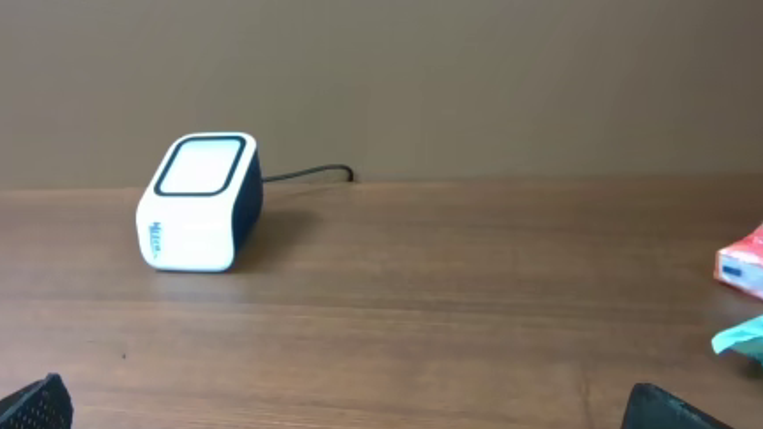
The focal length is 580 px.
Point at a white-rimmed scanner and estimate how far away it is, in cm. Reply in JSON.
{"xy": [200, 203], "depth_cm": 48.1}
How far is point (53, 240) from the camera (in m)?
0.583
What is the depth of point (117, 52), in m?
0.622
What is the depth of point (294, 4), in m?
0.566
